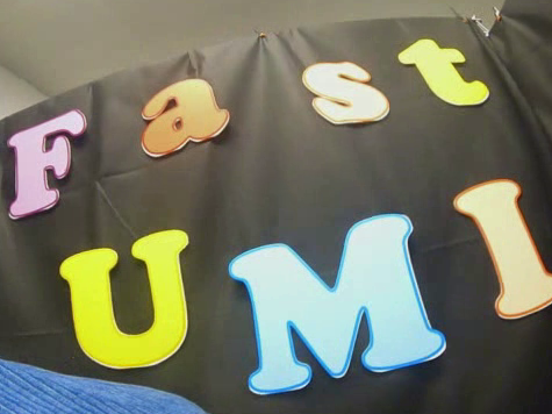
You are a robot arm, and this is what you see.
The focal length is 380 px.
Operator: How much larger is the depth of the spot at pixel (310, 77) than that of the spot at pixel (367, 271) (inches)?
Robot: 9.9
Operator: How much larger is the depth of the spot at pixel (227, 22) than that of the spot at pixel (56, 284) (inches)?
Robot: 62.3
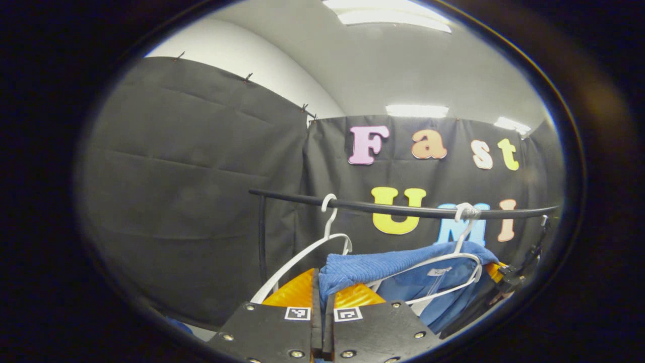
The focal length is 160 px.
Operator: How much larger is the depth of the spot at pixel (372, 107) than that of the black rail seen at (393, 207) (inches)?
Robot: 89.2
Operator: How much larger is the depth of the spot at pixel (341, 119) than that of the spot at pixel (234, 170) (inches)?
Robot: 15.1
